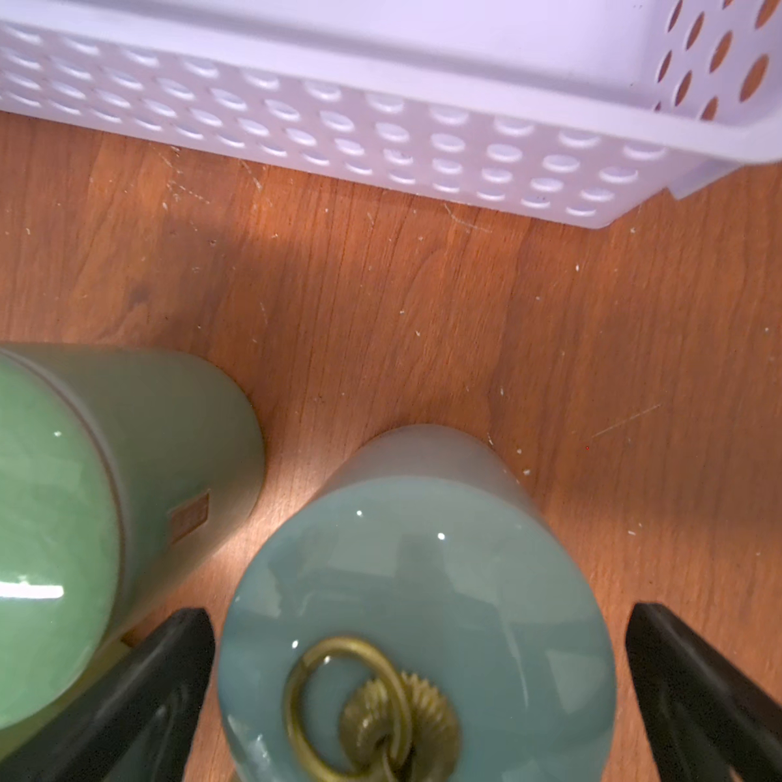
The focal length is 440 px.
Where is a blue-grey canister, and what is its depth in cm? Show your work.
Pixel: (412, 577)
Endpoints: (231, 603), (597, 603)
Span in pixels = 597 - 231 = 366 px
True span ≈ 7.0 cm
Distance from the camera = focal length * true span / span in pixels = 440 * 7.0 / 366 = 8.4 cm
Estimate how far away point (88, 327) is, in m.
0.169
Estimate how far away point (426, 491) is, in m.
0.083
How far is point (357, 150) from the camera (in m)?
0.129
